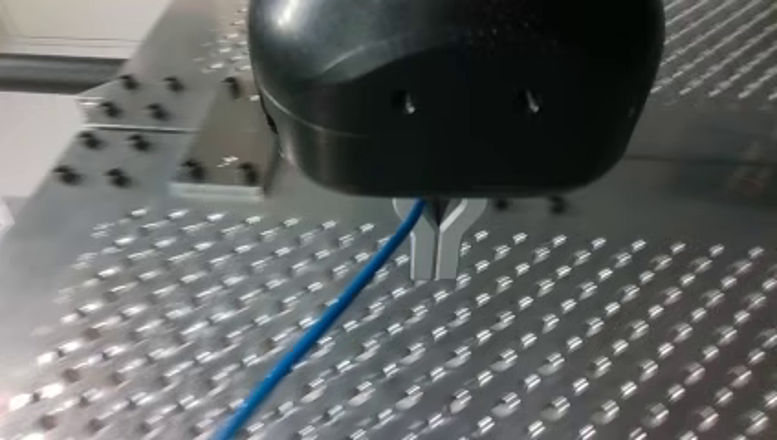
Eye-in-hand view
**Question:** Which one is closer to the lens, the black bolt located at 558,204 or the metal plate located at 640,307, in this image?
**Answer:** the metal plate

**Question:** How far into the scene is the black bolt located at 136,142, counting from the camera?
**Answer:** 32.5 centimetres

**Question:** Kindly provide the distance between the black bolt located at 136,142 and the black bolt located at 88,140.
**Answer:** 2.9 centimetres

